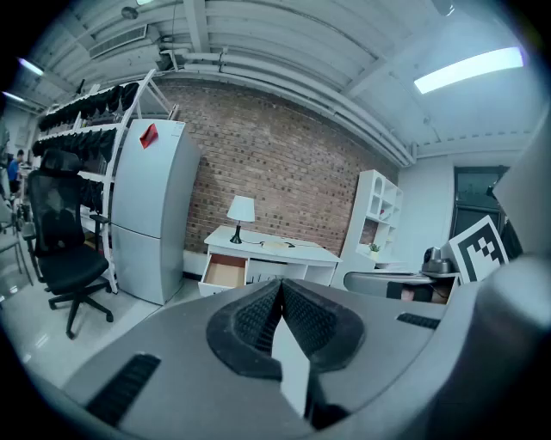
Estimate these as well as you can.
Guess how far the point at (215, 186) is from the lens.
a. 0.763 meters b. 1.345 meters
b
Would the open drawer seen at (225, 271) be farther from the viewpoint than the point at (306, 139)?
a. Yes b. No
b
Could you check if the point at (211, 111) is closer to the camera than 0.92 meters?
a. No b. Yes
a
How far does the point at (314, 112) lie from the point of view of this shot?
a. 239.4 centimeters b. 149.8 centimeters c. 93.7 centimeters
b
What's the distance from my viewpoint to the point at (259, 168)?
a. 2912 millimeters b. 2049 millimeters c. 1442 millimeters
c
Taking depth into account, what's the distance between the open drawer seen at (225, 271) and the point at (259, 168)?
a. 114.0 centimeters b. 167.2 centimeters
a
